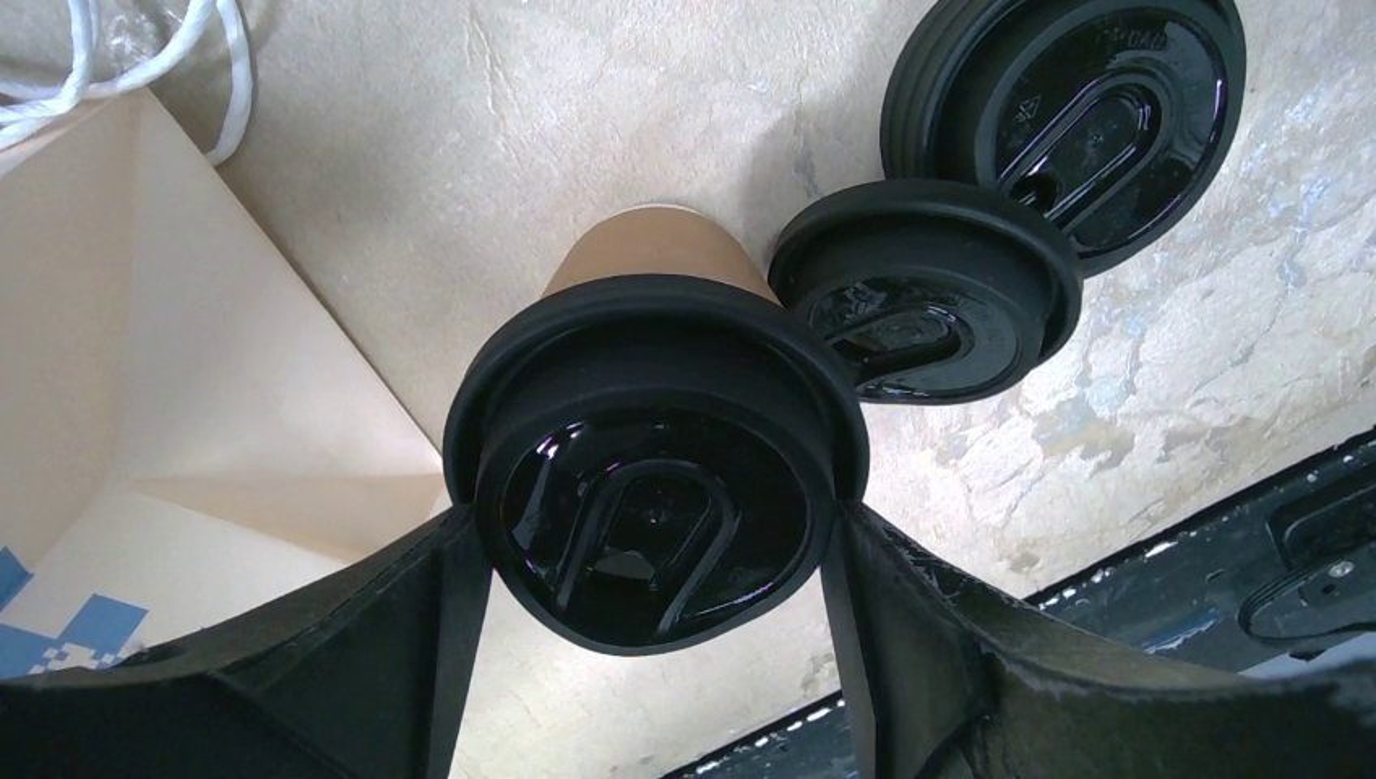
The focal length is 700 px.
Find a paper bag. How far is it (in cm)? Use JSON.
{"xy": [221, 461], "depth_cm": 19.8}
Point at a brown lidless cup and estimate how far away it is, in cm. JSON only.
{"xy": [656, 239], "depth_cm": 17.8}
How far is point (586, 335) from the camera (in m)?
0.126
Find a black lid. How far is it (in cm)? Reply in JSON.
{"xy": [656, 445], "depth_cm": 12.7}
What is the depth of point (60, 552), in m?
0.163
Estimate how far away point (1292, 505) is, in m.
0.303
